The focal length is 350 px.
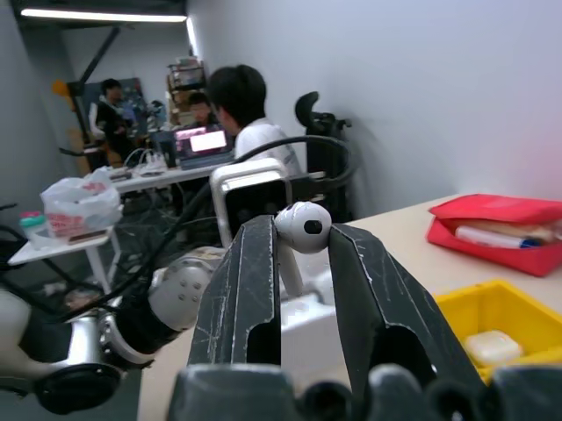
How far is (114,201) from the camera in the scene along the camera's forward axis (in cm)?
142.5

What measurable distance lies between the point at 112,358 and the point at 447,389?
33.5 cm

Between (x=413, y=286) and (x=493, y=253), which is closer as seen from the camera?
(x=413, y=286)

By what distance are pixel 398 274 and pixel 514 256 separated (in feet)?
1.921

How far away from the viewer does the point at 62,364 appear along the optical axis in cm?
29.0

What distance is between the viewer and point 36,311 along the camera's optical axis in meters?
0.300

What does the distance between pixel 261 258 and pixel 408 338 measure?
1.25 inches

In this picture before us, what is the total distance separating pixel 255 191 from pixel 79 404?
0.861 feet

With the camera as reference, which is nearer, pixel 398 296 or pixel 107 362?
pixel 398 296

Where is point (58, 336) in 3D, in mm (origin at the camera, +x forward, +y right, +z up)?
(301, -195, -113)

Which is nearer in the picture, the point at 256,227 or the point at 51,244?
the point at 256,227

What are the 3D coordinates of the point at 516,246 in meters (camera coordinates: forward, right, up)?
(0.540, 0.376, -0.058)

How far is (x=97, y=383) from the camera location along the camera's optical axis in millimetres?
298

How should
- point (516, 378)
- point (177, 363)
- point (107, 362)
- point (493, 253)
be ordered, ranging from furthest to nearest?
point (493, 253) > point (177, 363) > point (107, 362) > point (516, 378)

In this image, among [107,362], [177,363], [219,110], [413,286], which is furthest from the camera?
[219,110]

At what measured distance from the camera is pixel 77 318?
32.2 centimetres

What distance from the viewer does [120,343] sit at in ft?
1.009

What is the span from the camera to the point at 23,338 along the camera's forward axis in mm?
275

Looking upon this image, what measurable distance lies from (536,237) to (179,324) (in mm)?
546

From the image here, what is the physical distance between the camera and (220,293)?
65 mm

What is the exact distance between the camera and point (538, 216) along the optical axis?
529 mm

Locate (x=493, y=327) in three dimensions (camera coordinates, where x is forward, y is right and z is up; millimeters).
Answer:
(391, 245, -135)
